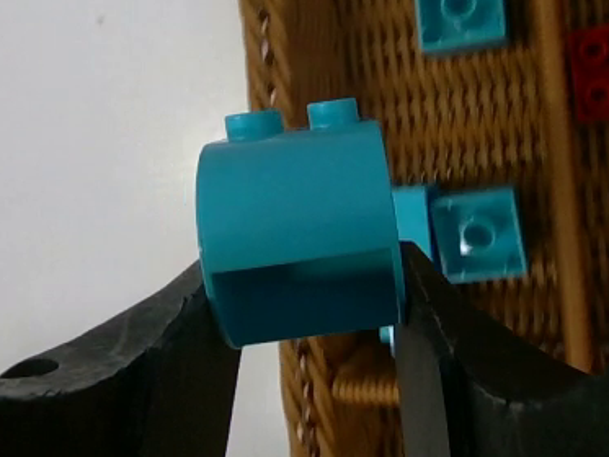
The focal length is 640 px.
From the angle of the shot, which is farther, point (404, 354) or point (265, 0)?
point (265, 0)

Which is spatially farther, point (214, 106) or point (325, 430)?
point (214, 106)

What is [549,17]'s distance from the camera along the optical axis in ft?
0.61

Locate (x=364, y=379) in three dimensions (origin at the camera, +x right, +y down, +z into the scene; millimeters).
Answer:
(22, 54, 234)

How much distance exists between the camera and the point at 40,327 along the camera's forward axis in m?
0.37

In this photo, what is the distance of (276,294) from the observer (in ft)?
0.37

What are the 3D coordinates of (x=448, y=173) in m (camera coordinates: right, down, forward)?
(0.059, -0.022, 0.257)

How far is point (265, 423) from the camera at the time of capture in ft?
1.05

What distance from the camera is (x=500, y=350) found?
8.4 cm

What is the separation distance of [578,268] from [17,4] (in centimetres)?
31.6

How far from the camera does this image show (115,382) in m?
0.07

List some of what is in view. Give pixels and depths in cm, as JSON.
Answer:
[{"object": "teal-blue lego", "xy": [294, 216], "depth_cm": 10.8}]

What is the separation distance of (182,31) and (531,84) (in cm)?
16.7

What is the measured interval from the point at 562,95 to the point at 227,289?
5.07 inches

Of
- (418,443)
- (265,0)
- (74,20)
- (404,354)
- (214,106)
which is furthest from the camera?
(74,20)

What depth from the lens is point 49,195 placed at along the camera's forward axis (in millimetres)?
357

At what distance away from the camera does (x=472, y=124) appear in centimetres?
24.9

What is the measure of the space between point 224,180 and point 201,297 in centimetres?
2.0
